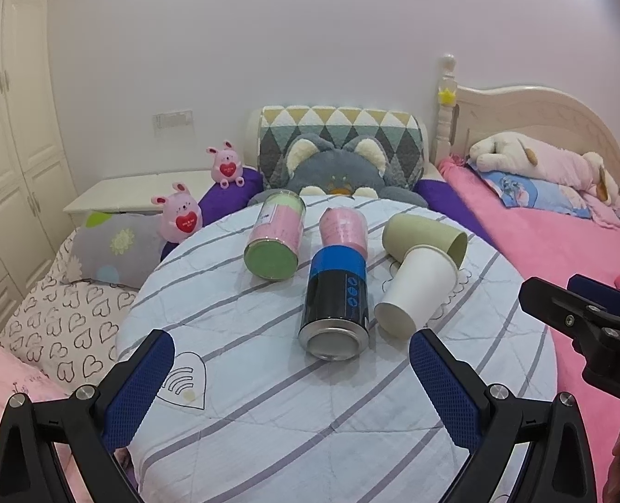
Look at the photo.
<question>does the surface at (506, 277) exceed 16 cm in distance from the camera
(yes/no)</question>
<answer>Yes</answer>
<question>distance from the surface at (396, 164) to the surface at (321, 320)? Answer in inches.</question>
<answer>roughly 37.6 in</answer>
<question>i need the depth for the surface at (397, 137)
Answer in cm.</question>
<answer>Close to 102.9 cm.</answer>
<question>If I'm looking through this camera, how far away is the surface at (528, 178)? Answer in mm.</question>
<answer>Roughly 927 mm.</answer>
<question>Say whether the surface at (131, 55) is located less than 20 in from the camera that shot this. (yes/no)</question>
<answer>No</answer>
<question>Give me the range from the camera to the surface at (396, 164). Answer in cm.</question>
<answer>Maybe 103.8 cm.</answer>
